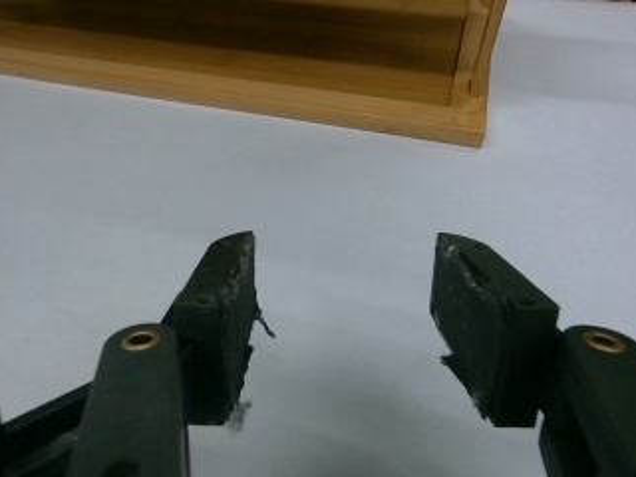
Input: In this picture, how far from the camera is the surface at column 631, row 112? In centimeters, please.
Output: 24.6 cm
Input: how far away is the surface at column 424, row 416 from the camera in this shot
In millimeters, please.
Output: 136 mm
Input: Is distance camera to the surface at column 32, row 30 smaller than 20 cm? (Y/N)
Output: N
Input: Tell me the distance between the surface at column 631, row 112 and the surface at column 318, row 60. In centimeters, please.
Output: 18.5 cm
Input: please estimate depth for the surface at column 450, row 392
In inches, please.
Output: 5.6 in
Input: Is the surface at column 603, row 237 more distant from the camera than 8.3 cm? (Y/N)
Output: Y
